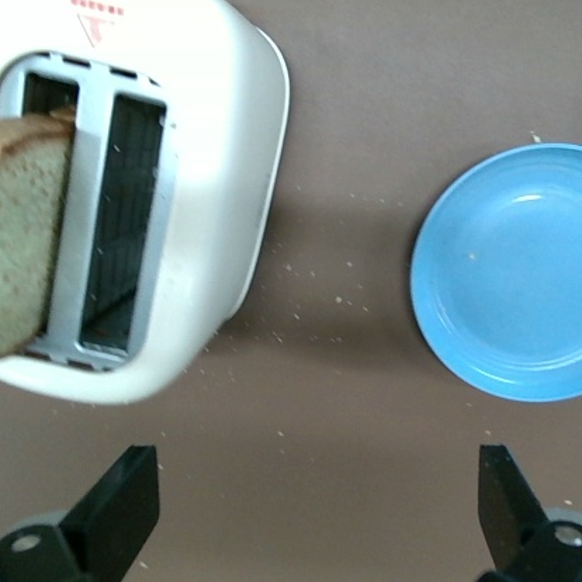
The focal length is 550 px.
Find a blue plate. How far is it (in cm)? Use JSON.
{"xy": [544, 280], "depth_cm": 42.3}
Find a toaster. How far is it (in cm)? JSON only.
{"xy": [176, 89], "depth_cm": 24.7}
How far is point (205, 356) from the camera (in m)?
0.444
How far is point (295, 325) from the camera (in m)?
0.438
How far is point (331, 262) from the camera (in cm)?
42.7
